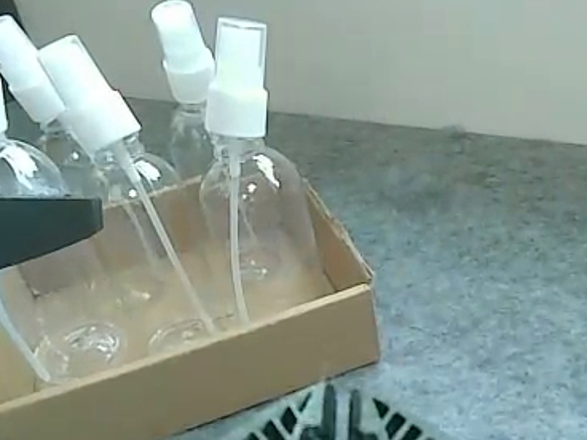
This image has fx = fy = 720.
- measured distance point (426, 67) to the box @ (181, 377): 29.3 centimetres
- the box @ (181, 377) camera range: 28.1 centimetres
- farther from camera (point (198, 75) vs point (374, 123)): point (374, 123)
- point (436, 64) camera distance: 48.0 centimetres
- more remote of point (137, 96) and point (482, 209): point (137, 96)
